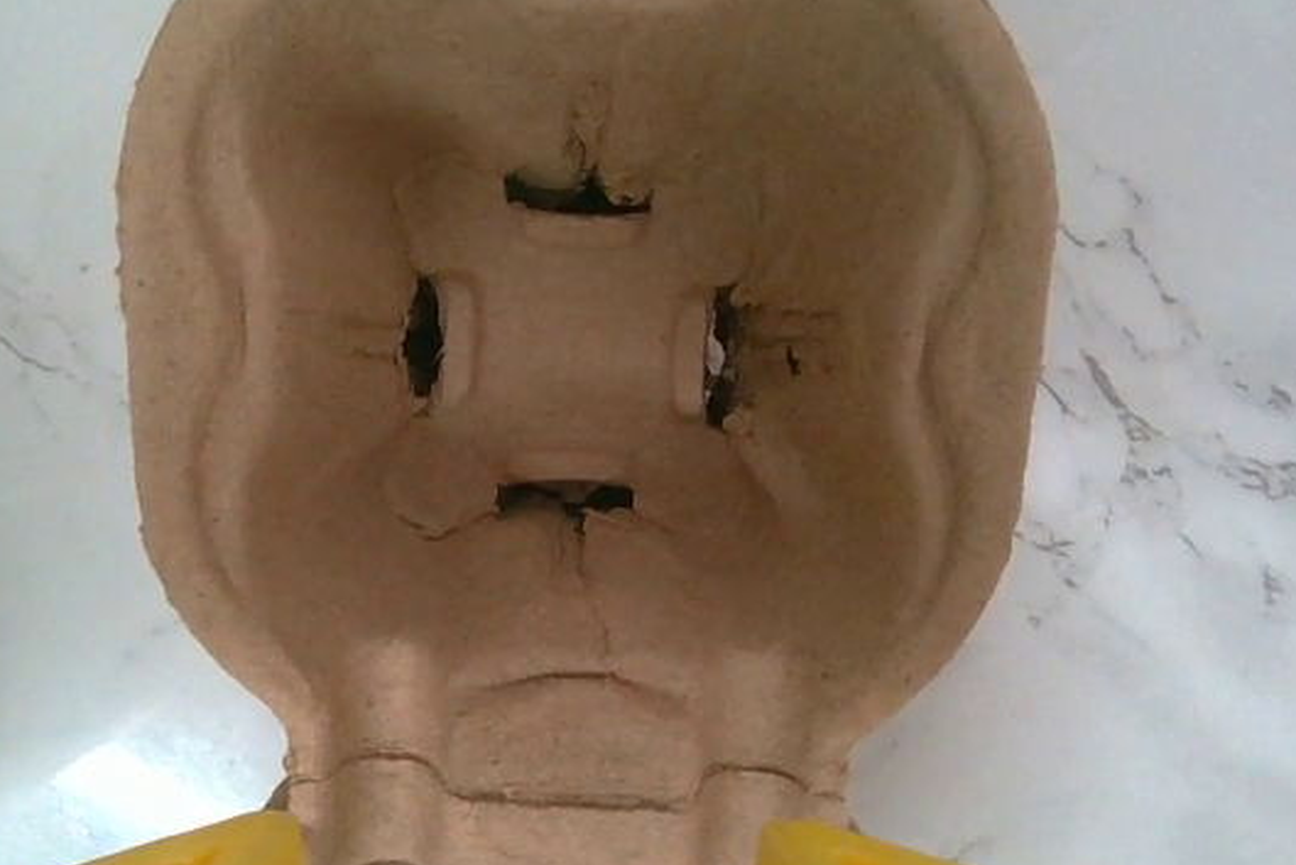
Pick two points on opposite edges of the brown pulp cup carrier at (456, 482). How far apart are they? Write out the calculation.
True size ≈ 10.4 cm
Endpoints: (138, 482), (1020, 482)
Size in pixels = 1020 − 138 = 882 px
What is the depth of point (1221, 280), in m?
0.18
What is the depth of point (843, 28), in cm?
11.5
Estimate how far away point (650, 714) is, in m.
0.12
